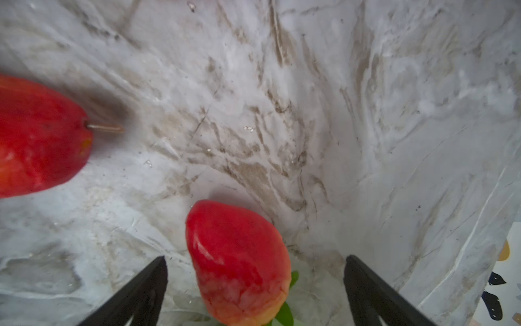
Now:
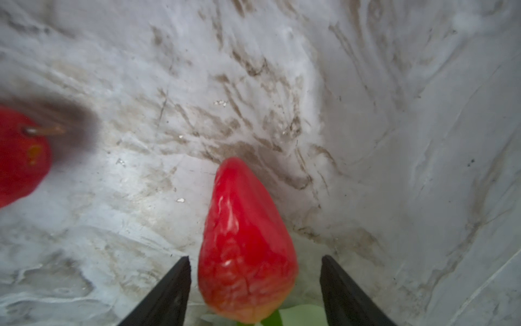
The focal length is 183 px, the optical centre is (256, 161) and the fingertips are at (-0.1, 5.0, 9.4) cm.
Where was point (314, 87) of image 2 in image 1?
[321, 131]
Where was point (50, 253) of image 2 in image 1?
[46, 242]
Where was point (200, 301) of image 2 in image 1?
[187, 307]
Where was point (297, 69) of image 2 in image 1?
[312, 114]
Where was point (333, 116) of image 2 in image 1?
[331, 155]
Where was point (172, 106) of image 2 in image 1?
[208, 123]
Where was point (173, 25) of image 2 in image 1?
[226, 60]
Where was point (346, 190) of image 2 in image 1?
[330, 216]
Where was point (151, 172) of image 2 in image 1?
[174, 177]
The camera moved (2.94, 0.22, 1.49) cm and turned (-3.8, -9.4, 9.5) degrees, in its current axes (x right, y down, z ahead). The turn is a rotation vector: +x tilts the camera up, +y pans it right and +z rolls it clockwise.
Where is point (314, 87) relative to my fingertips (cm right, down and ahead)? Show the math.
Same point in image 1: (321, 131)
Lens distortion: small
Without the rotation = (321, 131) rotated by (3.8, 9.4, -9.5) degrees = (351, 102)
Disparity in x = 351 - 314 = 37 px
Pixels from centre = 351 - 256 = 95 px
Depth = (focal length * move right - pixels from centre * move ahead) / disparity = (183 * 2.94 - 95 * 1.49) / 37 = (538.02 - 141.55) / 37 = 396.47 / 37 = 10.7 cm
Right of the camera: about 3.4 cm
Down from the camera: about -4.0 cm
Offset = (right, down, depth) - fingertips = (3.4, -4.0, 10.7) - (-0.1, 5.0, 9.4) = (3.5, -9.0, 1.3) cm
Would closing now pinch that exact spot? no
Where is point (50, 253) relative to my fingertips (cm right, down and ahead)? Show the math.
Same point in image 1: (46, 242)
Lens distortion: small
Without the rotation = (46, 242) rotated by (3.8, 9.4, -9.5) degrees = (121, 243)
Disparity in x = 121 - 50 = 71 px
Pixels from centre = 121 - 256 = -135 px
Depth = (focal length * move right - pixels from centre * move ahead) / disparity = (183 * 2.94 - (-135) * 1.49) / 71 = (538.02 - (-201.15)) / 71 = 739.17 / 71 = 10.4 cm
Right of the camera: about -11.8 cm
Down from the camera: about 4.9 cm
Offset = (right, down, depth) - fingertips = (-11.8, 4.9, 10.4) - (-0.1, 5.0, 9.4) = (-11.7, -0.1, 1.0) cm
Would closing now pinch that exact spot? no
